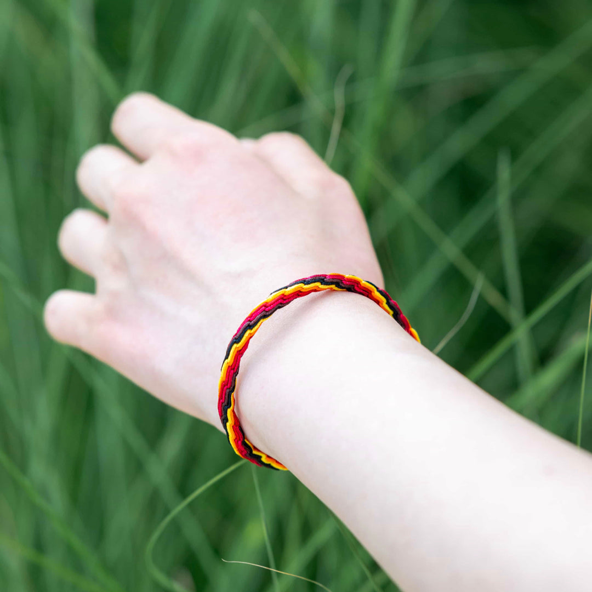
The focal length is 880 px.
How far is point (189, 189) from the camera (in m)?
0.334
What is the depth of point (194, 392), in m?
0.307
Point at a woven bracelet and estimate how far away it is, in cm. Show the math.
Location: (253, 328)
Edges: (221, 421), (351, 275)
Apparent size = √((351 - 221)² + (421 - 275)²) = 195 px
Physical size ≈ 6.0 cm
Depth = focal length · physical size / apparent size = 880 · 6.0 / 195 = 27.1 cm
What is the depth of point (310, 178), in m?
0.349
